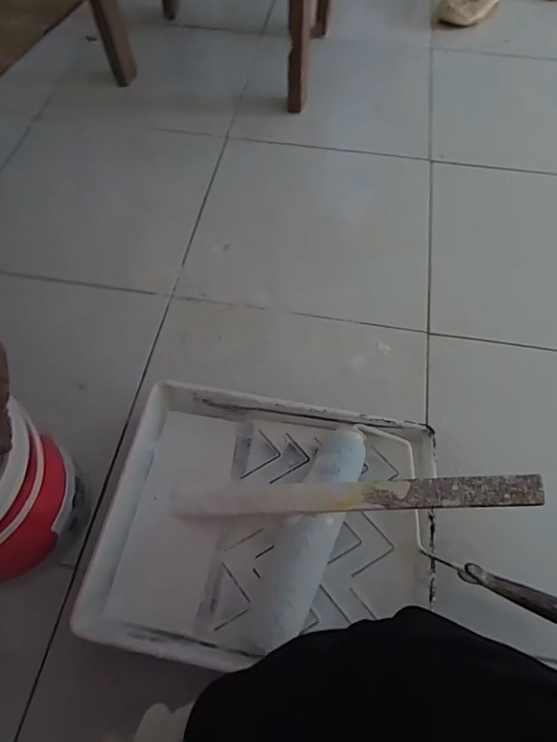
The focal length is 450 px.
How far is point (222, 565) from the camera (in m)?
0.48
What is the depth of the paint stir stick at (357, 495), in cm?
46.8
